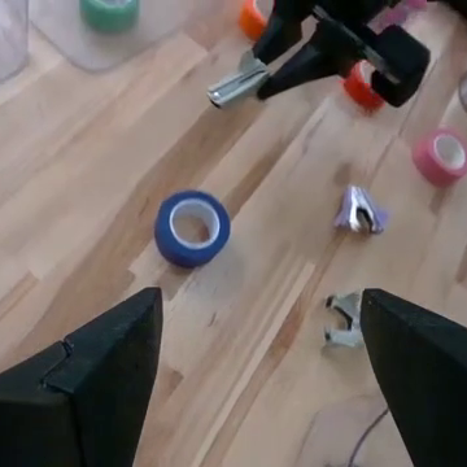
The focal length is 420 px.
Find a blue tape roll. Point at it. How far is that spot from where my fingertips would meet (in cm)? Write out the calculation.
Where the fingertips would meet: at (260, 310), depth ≈ 11.0 cm
Blue tape roll: at (195, 203), depth ≈ 35.3 cm
Forward = object depth - fingertip depth = 35.3 - 11.0 = 24.3 cm
Right of the fingertips ≈ -3.2 cm
Down from the fingertips ≈ -4.7 cm
Total distance = √(forward² + right² + down²) = √(24.3² + (-3.2)² + (-4.7)²) = 25.0 cm
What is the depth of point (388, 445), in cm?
34.5
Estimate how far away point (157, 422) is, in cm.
30.3
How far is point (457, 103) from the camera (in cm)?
54.8
